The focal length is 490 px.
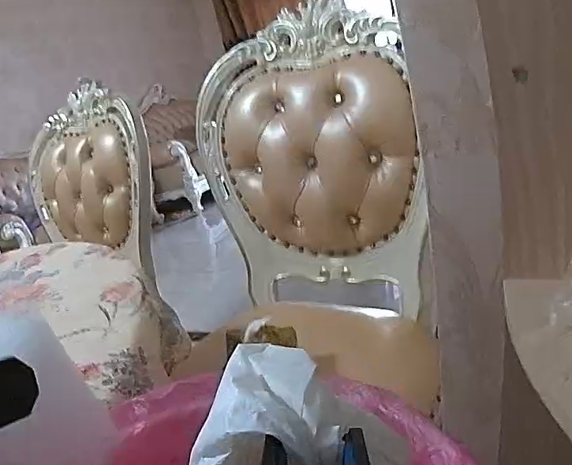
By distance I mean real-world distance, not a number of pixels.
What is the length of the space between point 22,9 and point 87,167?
3.225 meters

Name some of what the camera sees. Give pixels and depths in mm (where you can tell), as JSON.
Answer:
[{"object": "foam block", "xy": [63, 442]}, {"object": "crumpled white tissue", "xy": [261, 398], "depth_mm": 112}]

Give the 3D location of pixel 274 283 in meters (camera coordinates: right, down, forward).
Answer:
(-0.024, 0.110, 1.061)

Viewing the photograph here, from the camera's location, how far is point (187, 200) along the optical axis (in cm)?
404.7

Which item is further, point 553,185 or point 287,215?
point 287,215

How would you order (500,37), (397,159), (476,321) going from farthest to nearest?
(397,159), (476,321), (500,37)

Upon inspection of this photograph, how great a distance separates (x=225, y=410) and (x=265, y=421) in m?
0.011

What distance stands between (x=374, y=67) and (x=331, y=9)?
170mm

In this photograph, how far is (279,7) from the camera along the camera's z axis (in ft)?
17.182

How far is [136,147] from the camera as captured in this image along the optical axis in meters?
1.273

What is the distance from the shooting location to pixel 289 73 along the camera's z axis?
3.078 ft

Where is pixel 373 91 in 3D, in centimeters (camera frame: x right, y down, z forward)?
(15.2, -25.7, 83.9)

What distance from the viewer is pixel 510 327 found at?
260 millimetres

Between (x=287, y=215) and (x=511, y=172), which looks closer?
(x=511, y=172)

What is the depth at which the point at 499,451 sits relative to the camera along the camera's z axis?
354 mm

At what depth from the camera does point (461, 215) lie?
320mm

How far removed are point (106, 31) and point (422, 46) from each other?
4.829m

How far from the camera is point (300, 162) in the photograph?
0.923 meters
